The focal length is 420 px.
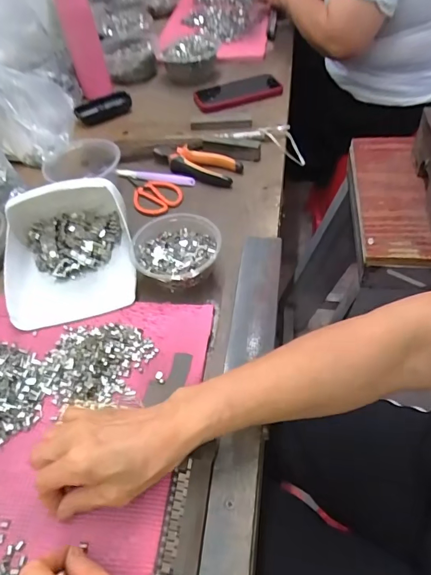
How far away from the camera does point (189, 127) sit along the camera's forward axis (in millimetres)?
759

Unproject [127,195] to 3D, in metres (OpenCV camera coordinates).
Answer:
(-0.149, -0.155, 0.702)

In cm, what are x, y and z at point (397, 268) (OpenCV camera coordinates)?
(25.1, -2.5, 57.4)

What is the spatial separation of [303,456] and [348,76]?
0.929 metres

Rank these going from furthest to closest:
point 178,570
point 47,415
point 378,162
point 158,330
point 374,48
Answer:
point 374,48 > point 378,162 > point 158,330 > point 47,415 > point 178,570

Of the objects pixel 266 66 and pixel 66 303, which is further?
pixel 266 66

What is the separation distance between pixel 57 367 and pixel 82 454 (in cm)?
15.0

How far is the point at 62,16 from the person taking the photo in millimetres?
788

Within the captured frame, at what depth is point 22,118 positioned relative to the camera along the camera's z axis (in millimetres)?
724

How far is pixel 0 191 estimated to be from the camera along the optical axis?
619mm

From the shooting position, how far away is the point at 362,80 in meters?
1.046

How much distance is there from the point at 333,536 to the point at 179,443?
0.942 feet

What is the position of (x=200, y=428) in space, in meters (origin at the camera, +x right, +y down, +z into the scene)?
(-0.012, 0.108, 0.321)

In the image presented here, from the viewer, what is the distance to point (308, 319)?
1.216 meters

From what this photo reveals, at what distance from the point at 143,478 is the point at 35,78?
0.758 meters

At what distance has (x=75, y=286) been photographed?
0.519 meters

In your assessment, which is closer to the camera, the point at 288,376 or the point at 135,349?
the point at 288,376

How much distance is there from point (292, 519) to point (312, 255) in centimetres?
55.9

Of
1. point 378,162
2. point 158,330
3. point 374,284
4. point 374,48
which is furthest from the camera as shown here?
point 374,48

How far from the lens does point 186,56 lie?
0.853 meters

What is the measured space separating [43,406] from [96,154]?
42.6 cm

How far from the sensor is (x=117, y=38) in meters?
0.986

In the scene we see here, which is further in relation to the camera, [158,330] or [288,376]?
[158,330]
